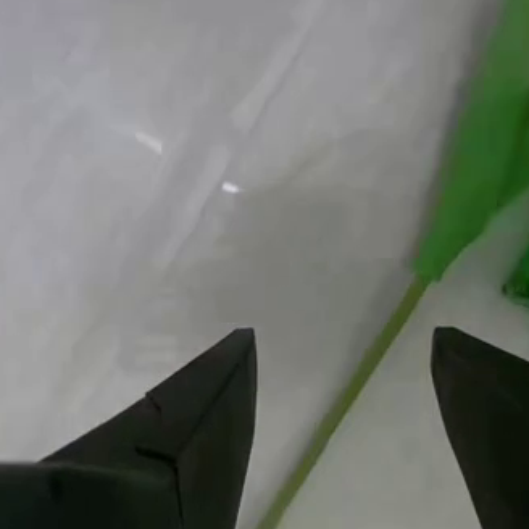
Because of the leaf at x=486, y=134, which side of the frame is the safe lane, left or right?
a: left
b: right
a: left
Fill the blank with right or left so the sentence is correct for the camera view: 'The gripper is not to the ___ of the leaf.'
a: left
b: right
b: right
